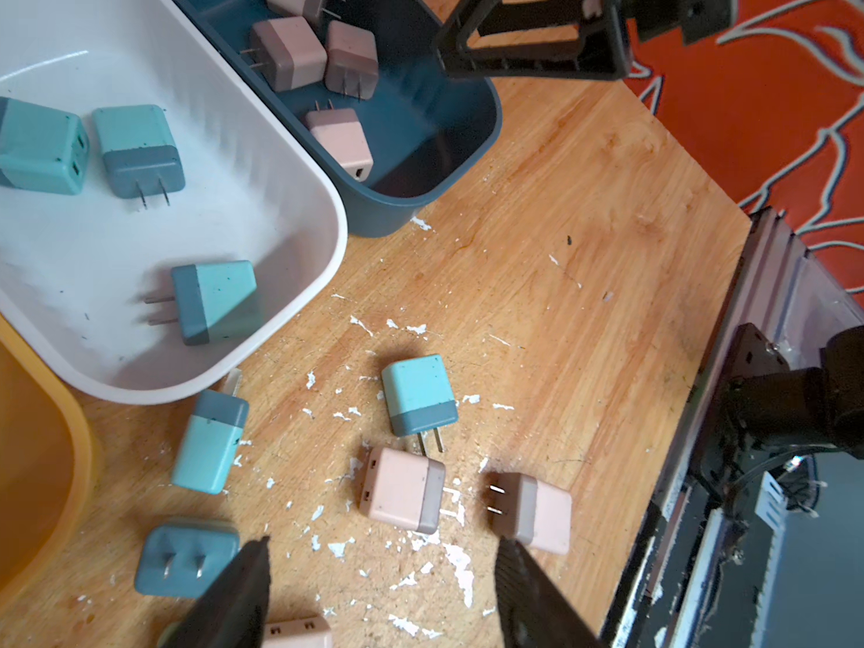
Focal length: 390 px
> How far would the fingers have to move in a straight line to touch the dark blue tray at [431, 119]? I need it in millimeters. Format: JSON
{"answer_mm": 355}
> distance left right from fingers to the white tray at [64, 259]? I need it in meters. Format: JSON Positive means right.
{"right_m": -0.19}
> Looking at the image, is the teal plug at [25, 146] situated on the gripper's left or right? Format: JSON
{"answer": "left"}
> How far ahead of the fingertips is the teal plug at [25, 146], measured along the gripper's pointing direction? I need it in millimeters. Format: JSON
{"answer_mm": 176}
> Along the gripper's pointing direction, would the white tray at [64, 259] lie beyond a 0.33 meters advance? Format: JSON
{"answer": false}
